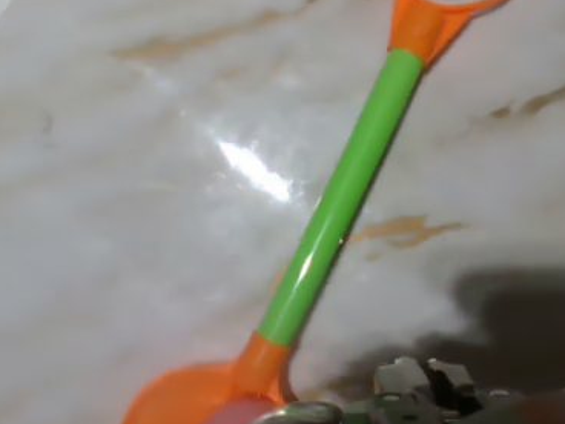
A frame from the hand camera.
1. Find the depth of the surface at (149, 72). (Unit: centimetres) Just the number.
39.1
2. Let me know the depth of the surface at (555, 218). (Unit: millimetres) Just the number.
374
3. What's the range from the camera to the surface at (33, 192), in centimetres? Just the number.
39.6
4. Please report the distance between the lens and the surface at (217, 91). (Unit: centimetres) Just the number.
38.8
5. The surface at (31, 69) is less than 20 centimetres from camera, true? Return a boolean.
false
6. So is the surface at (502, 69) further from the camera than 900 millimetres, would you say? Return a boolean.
false
